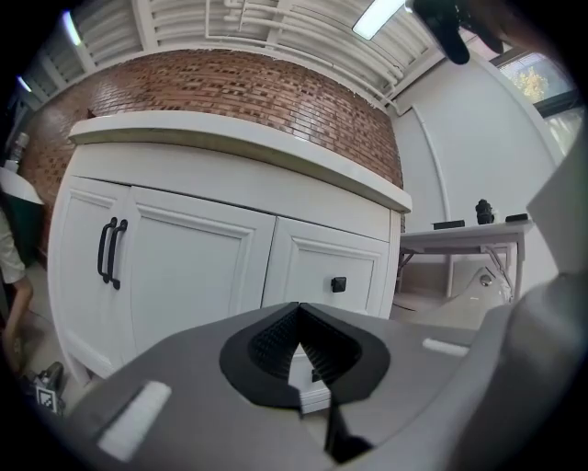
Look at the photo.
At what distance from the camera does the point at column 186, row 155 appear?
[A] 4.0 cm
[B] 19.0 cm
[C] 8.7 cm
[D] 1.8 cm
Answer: B
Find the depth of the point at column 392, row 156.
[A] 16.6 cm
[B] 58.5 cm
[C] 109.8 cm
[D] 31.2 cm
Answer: C
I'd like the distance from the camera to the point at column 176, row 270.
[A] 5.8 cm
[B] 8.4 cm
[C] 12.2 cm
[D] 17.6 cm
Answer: D
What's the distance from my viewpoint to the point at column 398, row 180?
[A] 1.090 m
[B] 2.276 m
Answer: A
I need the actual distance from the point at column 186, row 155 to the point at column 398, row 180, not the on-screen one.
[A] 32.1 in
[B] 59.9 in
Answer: B
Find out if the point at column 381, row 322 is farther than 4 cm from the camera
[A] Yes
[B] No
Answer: A
